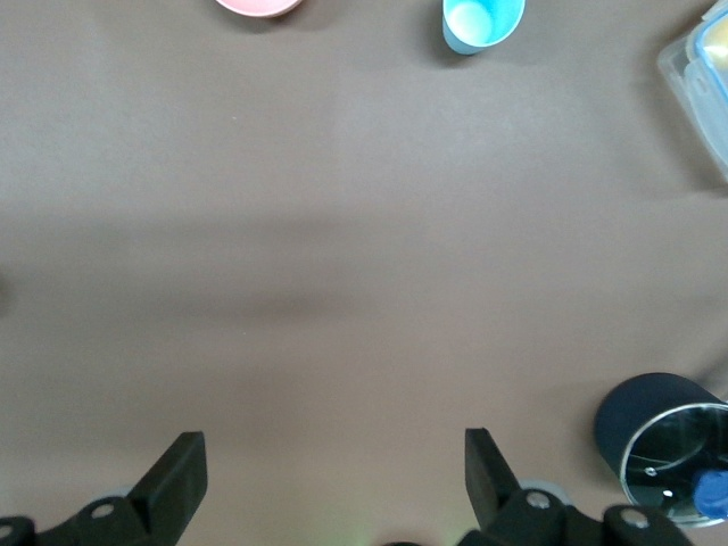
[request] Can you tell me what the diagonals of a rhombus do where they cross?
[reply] They bisect each other at right angles.
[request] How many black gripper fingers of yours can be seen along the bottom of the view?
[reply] Two fingers
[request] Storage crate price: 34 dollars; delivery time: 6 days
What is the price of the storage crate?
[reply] 34 dollars
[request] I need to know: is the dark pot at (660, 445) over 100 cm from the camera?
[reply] No
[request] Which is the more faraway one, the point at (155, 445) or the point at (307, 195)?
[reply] point at (155, 445)
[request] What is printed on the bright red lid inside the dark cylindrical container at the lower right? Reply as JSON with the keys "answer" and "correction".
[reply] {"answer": null, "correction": "The object inside the dark container is blue, not red, and no print can be made out on it."}
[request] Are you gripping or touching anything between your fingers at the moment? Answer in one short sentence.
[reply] No, there is nothing between my gripper fingers.
